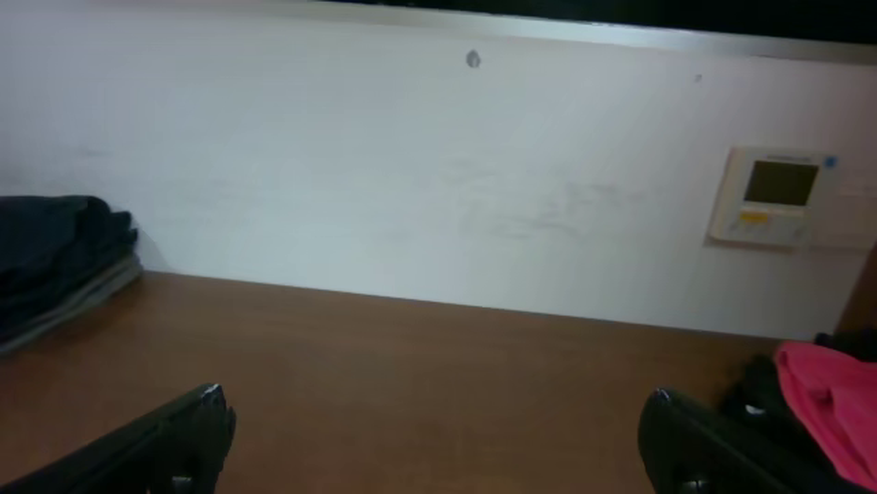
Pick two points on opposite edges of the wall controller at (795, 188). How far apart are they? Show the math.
Physical size ≈ 12.7 cm
Opposite edges: (791, 247), (799, 152)
Apparent size = √((799 − 791)² + (247 − 152)²) = 95 px
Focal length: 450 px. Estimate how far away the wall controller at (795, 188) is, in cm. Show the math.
Depth = focal length × physical size / apparent size = 450 × 12.7 / 95 = 60.2 cm
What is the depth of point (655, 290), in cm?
63.3
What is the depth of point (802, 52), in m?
0.52
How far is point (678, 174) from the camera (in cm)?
57.9
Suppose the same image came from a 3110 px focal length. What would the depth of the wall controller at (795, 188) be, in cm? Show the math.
Depth = focal length × physical size / apparent size = 3110 × 12.7 / 95 = 415.8 cm
